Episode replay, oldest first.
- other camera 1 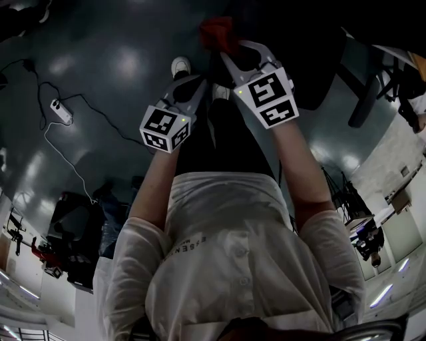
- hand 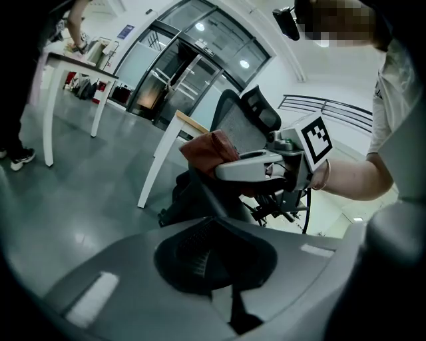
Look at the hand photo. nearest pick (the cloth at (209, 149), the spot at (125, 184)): cloth at (209, 149)
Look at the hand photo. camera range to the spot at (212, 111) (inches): 109.5
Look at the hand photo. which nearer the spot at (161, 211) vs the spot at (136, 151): spot at (161, 211)
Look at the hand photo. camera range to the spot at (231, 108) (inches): 17.8
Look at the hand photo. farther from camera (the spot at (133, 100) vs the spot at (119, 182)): spot at (133, 100)
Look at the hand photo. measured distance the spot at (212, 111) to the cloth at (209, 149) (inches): 122.4
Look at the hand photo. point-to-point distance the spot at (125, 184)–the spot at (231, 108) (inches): 38.8
